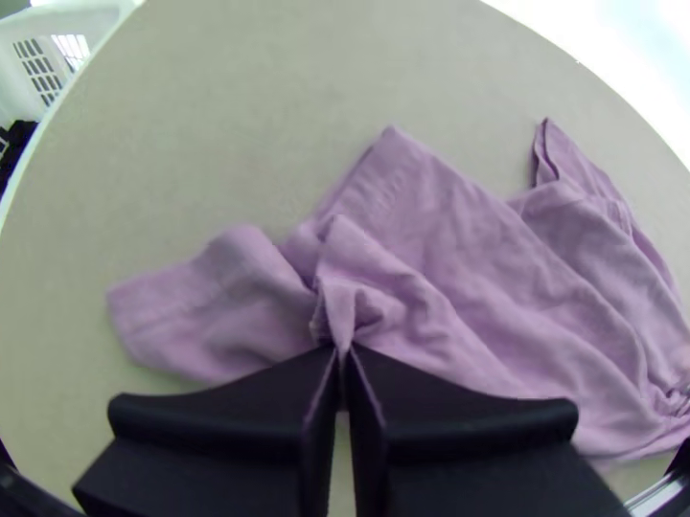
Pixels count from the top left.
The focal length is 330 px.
Prompt: Given 30 cm, is the spot at (502, 63) nearer the camera than that?
Response: Yes.

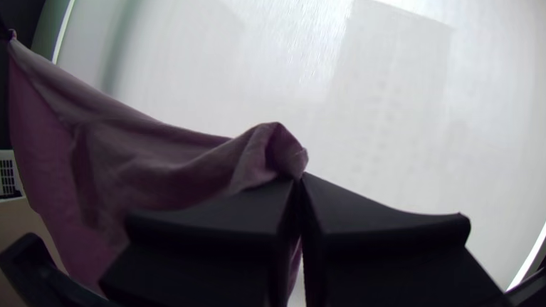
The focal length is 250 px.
Prompt: Given 100 cm, is the spot at (333, 16) nearer the camera than that?
Response: Yes.

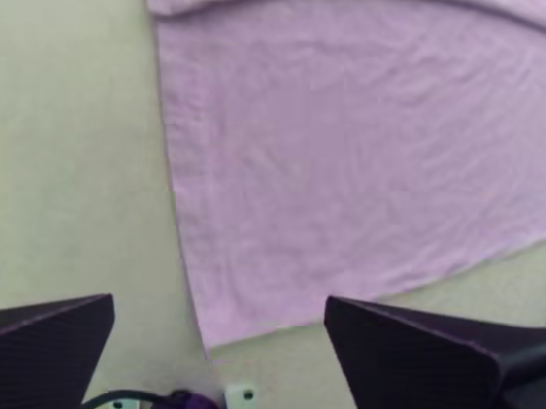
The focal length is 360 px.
Prompt: Given 43 cm, is the spot at (509, 82) nearer the camera than that?
Response: Yes.

